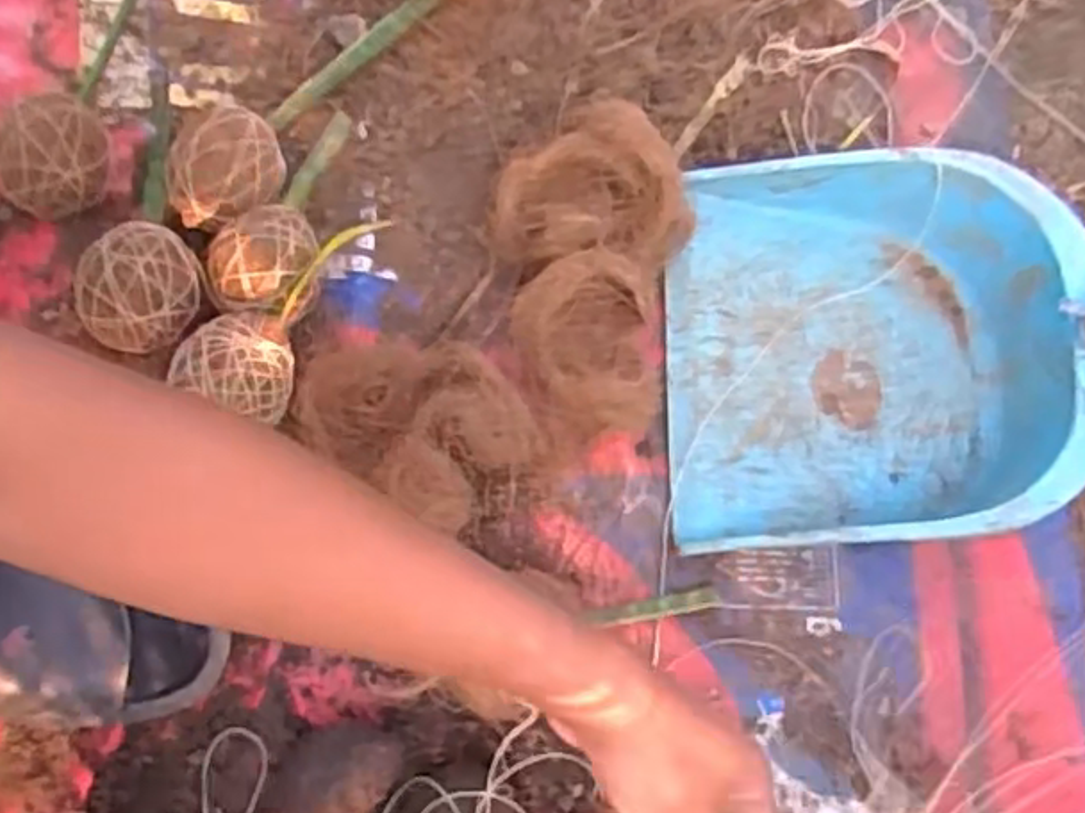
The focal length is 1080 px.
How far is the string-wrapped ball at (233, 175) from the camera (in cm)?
66.1
